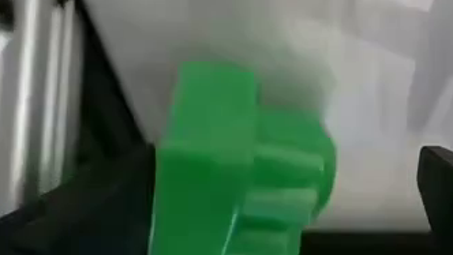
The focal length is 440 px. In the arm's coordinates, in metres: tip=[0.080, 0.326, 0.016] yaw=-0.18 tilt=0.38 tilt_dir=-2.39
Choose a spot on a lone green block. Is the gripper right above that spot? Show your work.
Lone green block: at (225, 183)
Where the gripper would land: (296, 164)
Error right in the image: about -0.010 m
Error up in the image: about 0.020 m (measured parallel to the ground, though from here the point appears below the landing spot)
Image right, in the arm's axes = (cos(yaw), sin(yaw)) = (cos(-0.18), sin(-0.18)) = (0.984, -0.179)
Image up, in the arm's axes = (-sin(yaw), cos(yaw)) = (0.179, 0.984)
Move = error right * image right + error up * image up = -0.010 * (0.984, -0.179) + 0.020 * (0.179, 0.984) = (-0.006, 0.021) m
New position = tip + move = (0.080, 0.326) + (-0.006, 0.021) = (0.074, 0.347) m
Length of the move = sqrt((-0.006)^2 + 0.021^2) = 0.022 m
Lined up (within 0.02 m)? 0.022 >= 0.02, so no
